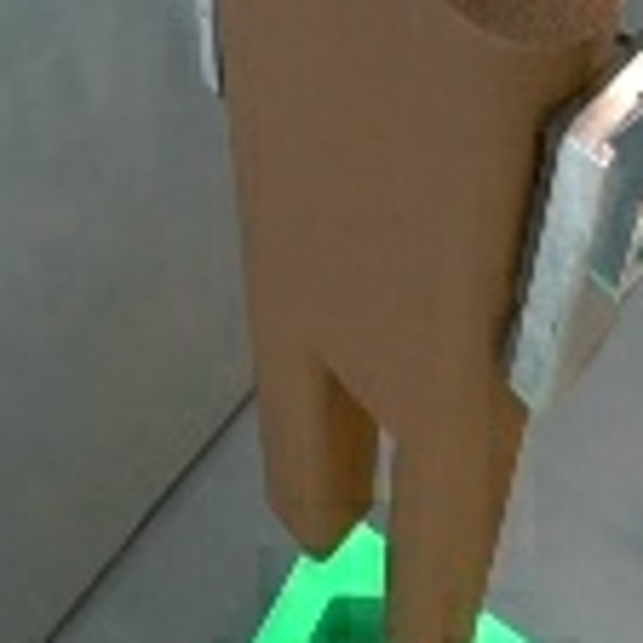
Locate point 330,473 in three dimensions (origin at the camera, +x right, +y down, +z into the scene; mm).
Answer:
(2, 27, 210)

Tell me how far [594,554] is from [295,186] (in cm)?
34.5

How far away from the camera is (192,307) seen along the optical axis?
1.561 ft

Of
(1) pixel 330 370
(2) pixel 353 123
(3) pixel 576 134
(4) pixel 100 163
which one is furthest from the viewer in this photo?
(4) pixel 100 163

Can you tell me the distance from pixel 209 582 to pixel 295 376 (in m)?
0.28

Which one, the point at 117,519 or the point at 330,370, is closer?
the point at 330,370

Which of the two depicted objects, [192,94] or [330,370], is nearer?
[330,370]

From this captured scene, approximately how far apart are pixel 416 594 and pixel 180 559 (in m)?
0.28

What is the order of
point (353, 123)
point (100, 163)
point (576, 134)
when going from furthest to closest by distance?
point (100, 163), point (353, 123), point (576, 134)

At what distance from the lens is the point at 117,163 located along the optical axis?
45.5 cm

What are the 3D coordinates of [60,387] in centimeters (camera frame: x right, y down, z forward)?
(-12.6, 2.4, 43.6)

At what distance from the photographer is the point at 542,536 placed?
45.6 centimetres

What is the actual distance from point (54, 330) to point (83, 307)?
0.055 feet

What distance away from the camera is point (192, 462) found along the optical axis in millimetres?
476

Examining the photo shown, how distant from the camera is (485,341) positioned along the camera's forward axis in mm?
139

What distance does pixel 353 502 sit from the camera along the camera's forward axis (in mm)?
227

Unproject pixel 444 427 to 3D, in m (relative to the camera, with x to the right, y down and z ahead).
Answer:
(0.021, 0.014, 0.152)

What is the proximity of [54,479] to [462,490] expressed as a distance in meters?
0.31

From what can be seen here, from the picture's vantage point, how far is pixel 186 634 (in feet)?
1.43

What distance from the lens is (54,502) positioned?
434 millimetres

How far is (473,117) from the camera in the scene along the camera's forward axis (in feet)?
0.37

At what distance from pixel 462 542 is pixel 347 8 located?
0.09m
